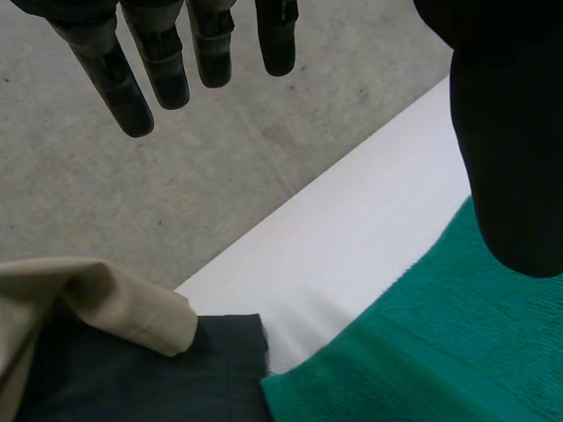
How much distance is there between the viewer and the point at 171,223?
2.048 feet

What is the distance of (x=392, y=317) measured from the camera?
276 millimetres

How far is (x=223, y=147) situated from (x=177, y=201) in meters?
0.114

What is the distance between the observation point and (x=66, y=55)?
0.550 meters

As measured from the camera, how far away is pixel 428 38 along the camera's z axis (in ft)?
2.462

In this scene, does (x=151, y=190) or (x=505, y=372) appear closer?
(x=505, y=372)

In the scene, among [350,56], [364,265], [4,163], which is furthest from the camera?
[350,56]

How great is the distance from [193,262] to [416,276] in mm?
426

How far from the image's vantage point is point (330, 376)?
0.259m

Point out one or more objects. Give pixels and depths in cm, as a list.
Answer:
- dark garment (130, 397): 23.0 cm

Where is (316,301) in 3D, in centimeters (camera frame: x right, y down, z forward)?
(3.2, 8.3, 35.6)

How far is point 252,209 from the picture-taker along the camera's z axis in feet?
2.190

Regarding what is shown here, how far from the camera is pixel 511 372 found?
19.7cm

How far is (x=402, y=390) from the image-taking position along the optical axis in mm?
224

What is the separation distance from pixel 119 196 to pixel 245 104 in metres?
0.244

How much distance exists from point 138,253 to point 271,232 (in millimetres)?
210

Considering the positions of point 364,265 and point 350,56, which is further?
point 350,56

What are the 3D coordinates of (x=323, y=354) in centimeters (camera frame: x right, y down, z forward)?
(3.1, 10.5, 28.0)
